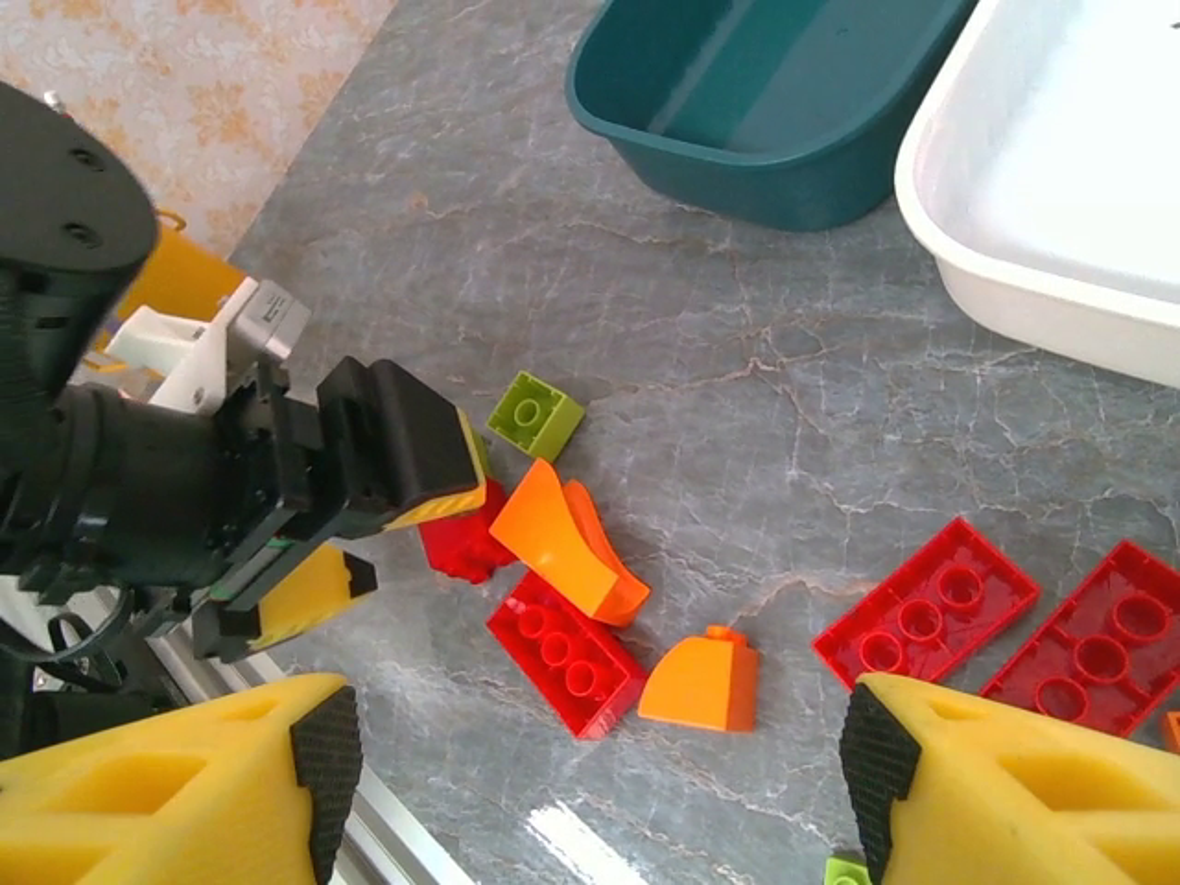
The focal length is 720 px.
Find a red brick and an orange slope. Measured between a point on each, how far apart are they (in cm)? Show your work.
Red brick: at (572, 655), depth ≈ 27.6 cm
Orange slope: at (705, 683), depth ≈ 23.9 cm
Offset across the image ≈ 4.5 cm
Depth offset = 27.6 − 23.9 = 3.7 cm
Straight-line distance = √(offset across the image² + depth offset²) = √(4.5² + 3.7²) = 5.8 cm
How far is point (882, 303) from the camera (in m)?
0.293
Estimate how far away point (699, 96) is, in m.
0.378
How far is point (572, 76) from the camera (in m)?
0.333
